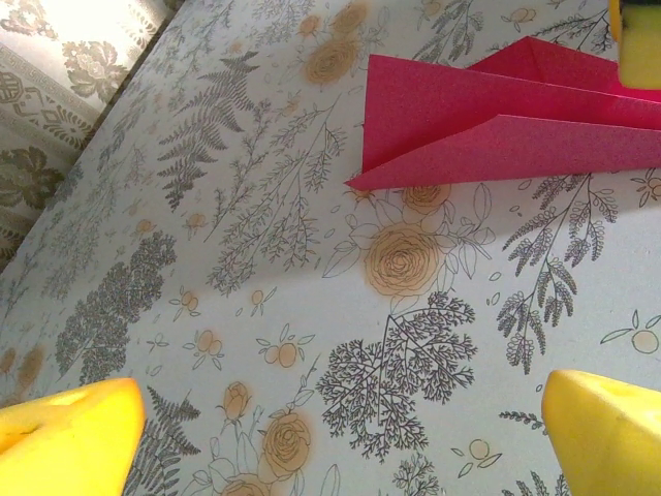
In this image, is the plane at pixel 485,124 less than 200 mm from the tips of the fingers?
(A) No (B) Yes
B
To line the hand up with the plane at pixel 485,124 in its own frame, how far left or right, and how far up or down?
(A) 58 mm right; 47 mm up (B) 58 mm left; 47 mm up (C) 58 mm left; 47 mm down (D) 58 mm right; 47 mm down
A
